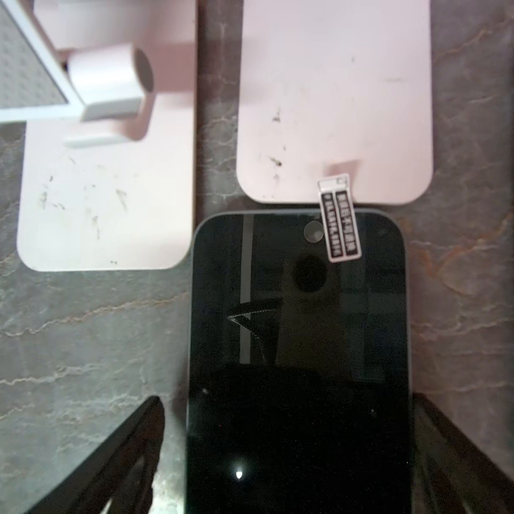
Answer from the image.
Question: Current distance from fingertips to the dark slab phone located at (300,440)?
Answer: ~0.010 m

